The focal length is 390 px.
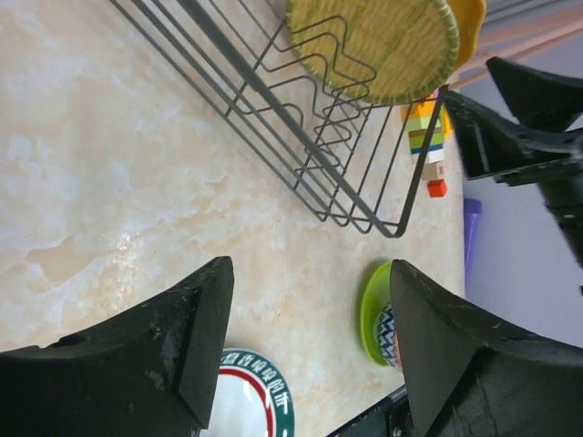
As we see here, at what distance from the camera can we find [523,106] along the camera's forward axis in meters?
0.37

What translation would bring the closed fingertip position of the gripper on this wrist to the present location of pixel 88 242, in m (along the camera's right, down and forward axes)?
(-0.156, -0.002, 0.146)

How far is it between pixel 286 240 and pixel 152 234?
159 millimetres

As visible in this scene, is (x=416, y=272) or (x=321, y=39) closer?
(x=416, y=272)

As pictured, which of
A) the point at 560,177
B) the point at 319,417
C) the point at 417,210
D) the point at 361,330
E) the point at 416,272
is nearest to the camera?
the point at 416,272

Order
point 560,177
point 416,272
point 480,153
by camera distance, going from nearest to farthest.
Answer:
point 416,272, point 560,177, point 480,153

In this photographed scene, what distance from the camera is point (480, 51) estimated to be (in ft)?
1.86

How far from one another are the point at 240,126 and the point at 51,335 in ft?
0.79

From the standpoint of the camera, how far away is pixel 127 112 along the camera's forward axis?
1.041 feet

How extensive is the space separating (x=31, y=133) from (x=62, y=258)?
0.09 meters

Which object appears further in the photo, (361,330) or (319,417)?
(361,330)

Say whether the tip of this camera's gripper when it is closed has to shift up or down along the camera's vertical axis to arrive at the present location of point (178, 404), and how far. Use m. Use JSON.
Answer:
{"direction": "down", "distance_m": 0.023}

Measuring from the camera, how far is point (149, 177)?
1.084 feet

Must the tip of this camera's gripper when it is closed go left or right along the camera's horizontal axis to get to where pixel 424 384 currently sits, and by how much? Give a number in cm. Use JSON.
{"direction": "right", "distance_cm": 2.8}

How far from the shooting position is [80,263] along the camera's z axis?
11.43 inches

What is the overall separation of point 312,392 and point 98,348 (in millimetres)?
448

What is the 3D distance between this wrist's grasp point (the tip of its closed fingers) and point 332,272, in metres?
0.36

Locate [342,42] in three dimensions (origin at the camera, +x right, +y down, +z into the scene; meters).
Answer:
(0.053, -0.184, 0.409)

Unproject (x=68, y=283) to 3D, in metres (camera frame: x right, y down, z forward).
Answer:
(-0.158, 0.046, 0.285)

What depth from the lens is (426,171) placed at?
69.0 centimetres

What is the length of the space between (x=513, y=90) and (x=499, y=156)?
88 millimetres

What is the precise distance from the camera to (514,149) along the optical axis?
0.31m

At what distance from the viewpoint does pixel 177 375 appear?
3.52 inches

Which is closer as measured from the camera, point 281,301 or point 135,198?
point 135,198

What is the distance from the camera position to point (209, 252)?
1.218 feet

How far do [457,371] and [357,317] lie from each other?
47.8cm

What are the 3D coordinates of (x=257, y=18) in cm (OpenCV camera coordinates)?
(-3.6, -21.3, 41.9)
